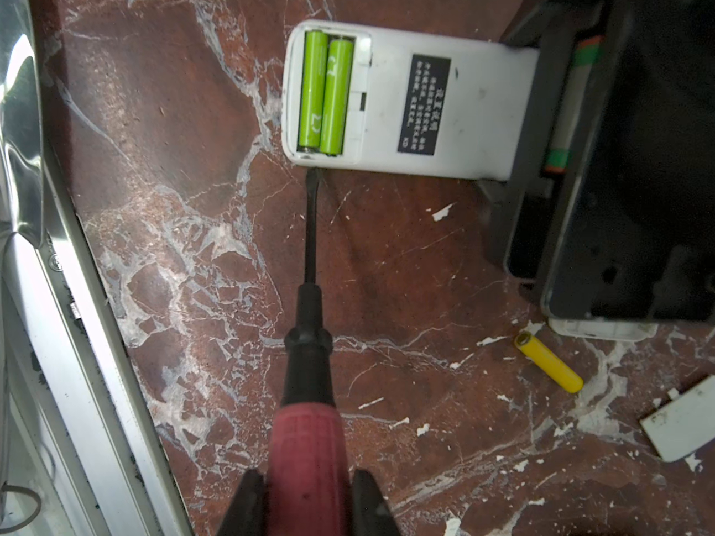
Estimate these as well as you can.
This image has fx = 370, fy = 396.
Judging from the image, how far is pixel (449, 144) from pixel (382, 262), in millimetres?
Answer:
62 mm
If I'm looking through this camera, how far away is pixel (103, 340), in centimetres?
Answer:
18.1 cm
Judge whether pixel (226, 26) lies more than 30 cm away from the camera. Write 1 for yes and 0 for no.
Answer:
0
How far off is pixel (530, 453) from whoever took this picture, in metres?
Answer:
0.244 m
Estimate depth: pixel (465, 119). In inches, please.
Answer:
6.9 in
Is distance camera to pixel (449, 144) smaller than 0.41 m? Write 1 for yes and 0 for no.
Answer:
1
